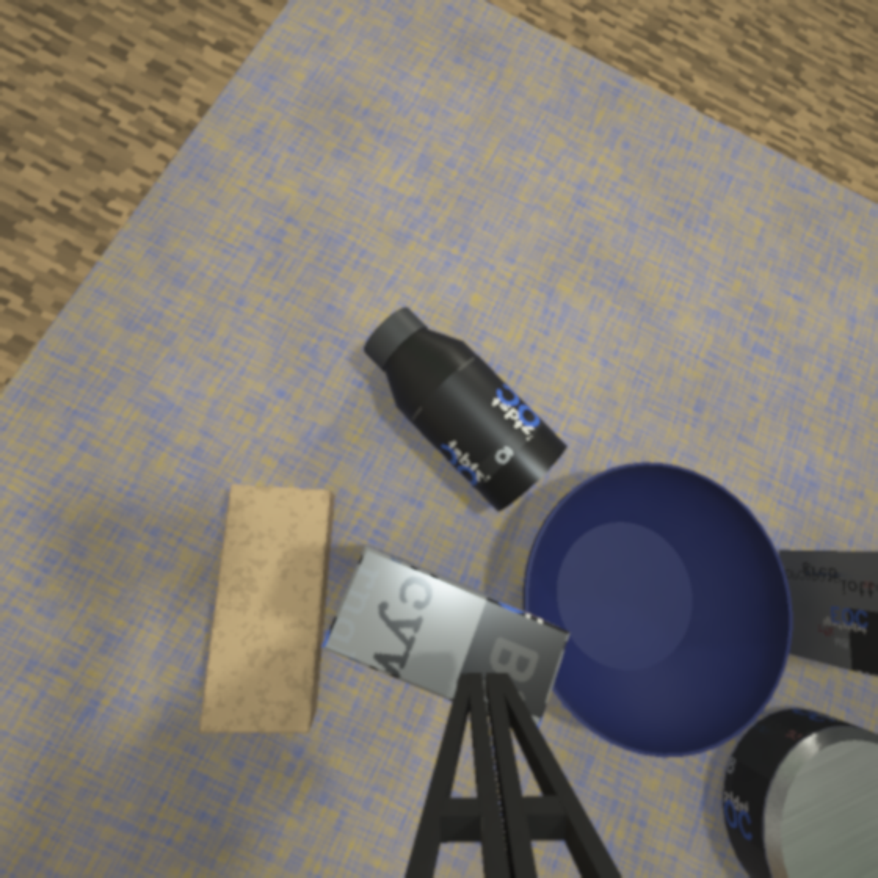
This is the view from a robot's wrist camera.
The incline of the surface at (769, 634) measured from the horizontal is 69 degrees.
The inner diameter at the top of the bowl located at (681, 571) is 12 cm.
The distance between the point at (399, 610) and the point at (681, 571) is 19 cm.
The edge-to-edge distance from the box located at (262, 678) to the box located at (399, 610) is 1 cm.
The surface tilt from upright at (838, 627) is 0 degrees.
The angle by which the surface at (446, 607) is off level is 0 degrees.
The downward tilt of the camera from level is 77 degrees.
